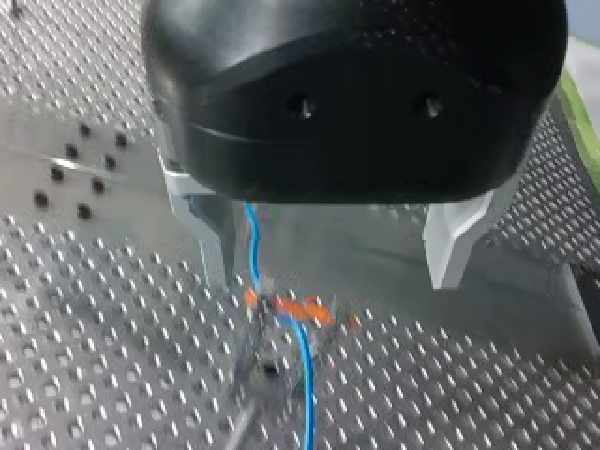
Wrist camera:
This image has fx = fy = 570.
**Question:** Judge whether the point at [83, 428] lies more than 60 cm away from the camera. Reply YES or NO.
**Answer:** NO

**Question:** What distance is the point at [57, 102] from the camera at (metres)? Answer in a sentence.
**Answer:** Relative to the camera, the point at [57, 102] sits at a depth of 0.492 m.

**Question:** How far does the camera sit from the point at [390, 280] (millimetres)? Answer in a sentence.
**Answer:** In this image, the depth of the point at [390, 280] is roughly 459 mm.

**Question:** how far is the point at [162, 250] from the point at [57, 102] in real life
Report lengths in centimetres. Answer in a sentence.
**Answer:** In the real scene, the point at [57, 102] and the point at [162, 250] are separated by 18.4 cm, point to point.

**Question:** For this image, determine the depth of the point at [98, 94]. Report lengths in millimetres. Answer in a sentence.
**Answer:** Along the camera's viewing axis, the point at [98, 94] is 516 mm out.

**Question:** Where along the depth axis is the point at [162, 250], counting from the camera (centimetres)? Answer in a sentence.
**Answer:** From the viewpoint of this photo, the point at [162, 250] is 41.1 cm away.

